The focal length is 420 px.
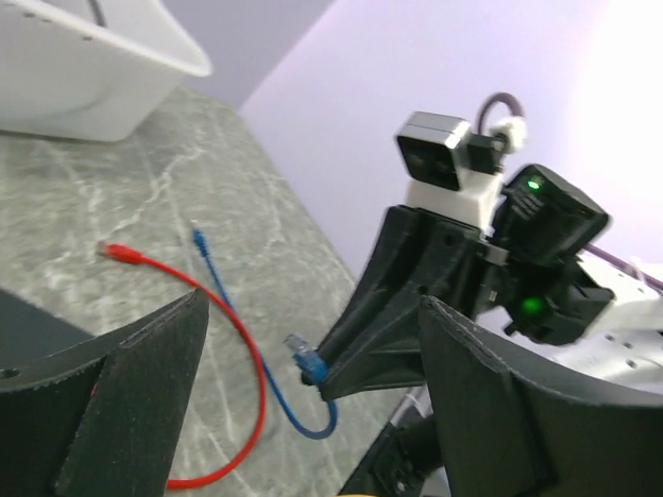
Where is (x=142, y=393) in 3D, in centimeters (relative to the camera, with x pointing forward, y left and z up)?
(9.7, 4.5, -3.5)

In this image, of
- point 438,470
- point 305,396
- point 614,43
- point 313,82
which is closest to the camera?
point 305,396

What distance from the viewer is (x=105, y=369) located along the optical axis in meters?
0.082

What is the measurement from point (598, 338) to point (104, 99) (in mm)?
597

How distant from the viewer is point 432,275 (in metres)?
0.235

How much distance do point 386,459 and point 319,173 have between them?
0.584 meters

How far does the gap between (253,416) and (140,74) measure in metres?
0.350

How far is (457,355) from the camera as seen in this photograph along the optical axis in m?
0.103

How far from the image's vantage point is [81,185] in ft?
1.374

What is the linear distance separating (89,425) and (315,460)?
1.281 feet

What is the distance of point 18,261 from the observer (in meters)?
0.315

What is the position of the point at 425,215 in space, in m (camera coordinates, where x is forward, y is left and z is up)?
(0.259, -0.058, 0.021)

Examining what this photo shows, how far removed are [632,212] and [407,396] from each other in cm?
46.7

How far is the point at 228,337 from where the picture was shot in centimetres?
44.1

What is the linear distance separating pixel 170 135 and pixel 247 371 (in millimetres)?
395

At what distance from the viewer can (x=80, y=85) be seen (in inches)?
14.79

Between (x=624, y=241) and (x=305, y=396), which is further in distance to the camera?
(x=624, y=241)

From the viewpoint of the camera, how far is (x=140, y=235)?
438 millimetres

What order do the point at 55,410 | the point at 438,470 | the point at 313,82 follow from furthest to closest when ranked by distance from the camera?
the point at 313,82, the point at 438,470, the point at 55,410

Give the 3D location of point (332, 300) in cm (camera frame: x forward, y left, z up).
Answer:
(69.3, -0.1, -8.6)

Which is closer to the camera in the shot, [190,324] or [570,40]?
[190,324]

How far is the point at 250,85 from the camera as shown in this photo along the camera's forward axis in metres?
0.931

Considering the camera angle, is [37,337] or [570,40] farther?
[570,40]
